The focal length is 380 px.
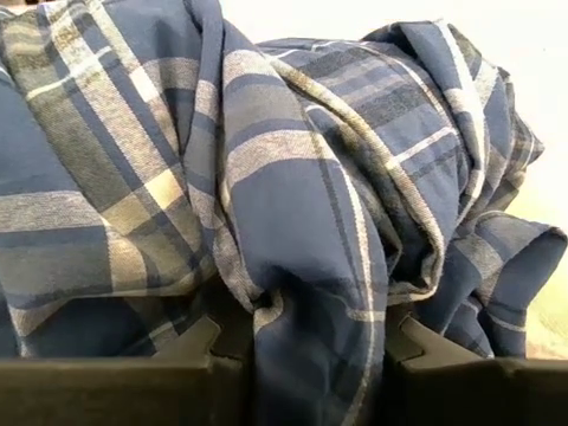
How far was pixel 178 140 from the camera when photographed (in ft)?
0.283

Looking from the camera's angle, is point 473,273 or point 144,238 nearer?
point 144,238

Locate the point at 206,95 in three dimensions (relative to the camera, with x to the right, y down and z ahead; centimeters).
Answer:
(-1.7, -2.6, 8.3)

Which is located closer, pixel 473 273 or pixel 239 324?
pixel 239 324

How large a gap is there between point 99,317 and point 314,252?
2.17 inches

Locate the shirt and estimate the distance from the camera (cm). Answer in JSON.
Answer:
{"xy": [232, 178], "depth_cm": 7.7}

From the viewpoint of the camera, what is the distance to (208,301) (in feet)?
0.303

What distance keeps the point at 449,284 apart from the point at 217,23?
0.303 ft

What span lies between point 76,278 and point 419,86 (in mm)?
94

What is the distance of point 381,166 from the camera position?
8.7cm

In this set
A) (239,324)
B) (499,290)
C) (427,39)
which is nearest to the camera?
(239,324)

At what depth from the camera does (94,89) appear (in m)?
0.082

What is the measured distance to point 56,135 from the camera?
0.264 feet

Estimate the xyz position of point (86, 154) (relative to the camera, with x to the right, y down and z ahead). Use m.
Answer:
(-0.043, -0.013, 0.081)

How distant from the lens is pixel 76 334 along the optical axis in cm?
8.6

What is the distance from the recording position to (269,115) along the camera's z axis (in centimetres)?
7.8

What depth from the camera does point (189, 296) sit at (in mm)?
96
